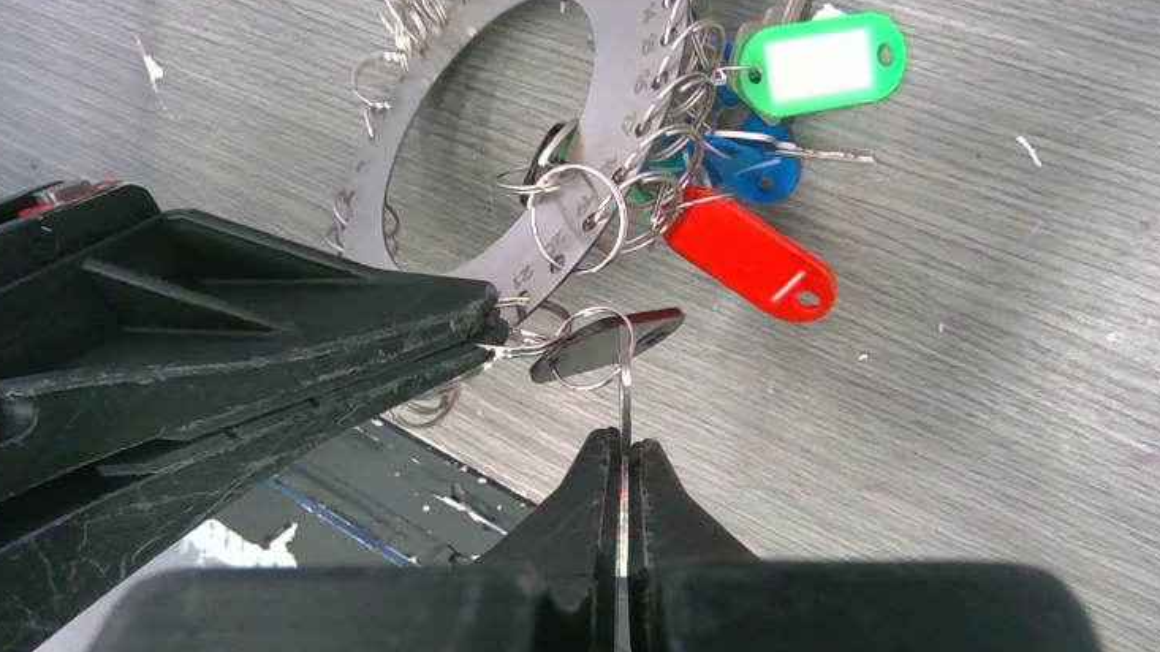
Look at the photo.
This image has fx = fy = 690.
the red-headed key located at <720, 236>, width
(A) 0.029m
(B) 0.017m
(B)
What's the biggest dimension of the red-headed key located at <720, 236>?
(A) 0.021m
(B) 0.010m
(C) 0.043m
(C)
